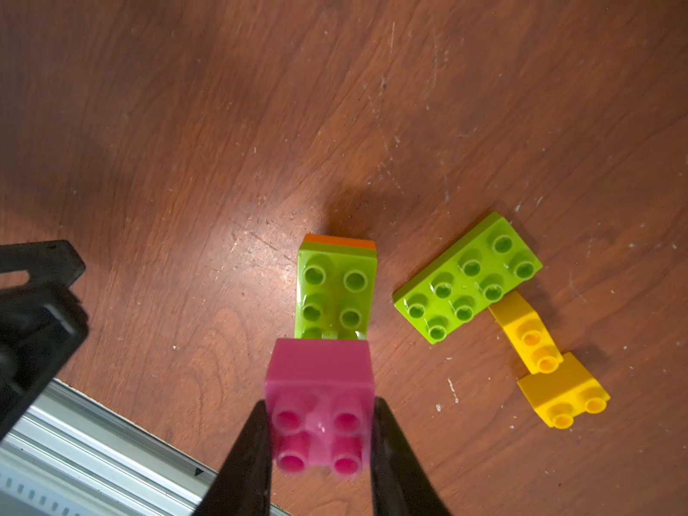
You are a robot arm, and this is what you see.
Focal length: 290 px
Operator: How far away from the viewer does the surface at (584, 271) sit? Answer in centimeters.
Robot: around 15.1 cm
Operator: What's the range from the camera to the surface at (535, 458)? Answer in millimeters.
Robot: around 198 mm
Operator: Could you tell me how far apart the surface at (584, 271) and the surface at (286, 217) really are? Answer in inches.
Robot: around 6.0 in
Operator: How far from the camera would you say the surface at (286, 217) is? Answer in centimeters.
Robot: around 14.8 cm
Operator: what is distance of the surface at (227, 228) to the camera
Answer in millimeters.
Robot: around 152 mm
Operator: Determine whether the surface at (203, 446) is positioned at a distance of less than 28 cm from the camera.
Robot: yes
